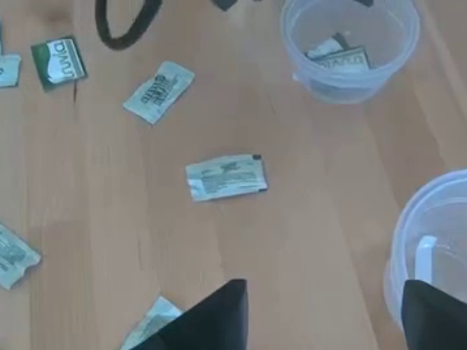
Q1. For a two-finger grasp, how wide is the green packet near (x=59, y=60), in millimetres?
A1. 40

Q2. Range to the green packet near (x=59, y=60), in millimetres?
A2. 378

